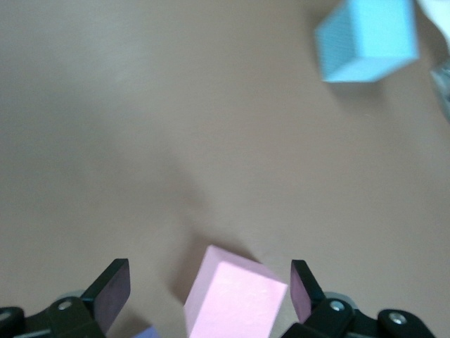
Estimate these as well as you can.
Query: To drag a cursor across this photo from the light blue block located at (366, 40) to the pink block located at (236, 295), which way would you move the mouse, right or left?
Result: Left
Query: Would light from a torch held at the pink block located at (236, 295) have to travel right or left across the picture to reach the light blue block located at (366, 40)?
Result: Right
